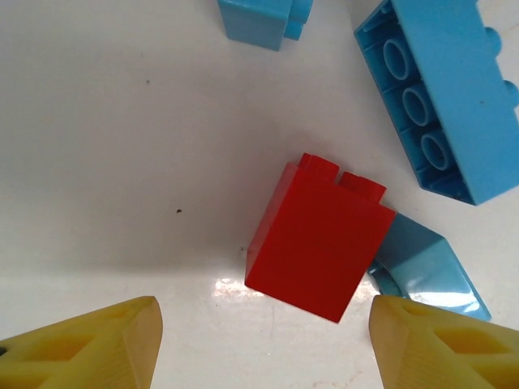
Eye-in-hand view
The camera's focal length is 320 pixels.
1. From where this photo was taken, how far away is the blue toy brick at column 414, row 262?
around 92mm
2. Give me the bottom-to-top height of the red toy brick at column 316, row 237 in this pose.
around 31mm
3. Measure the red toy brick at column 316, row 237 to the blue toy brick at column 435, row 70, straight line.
around 55mm
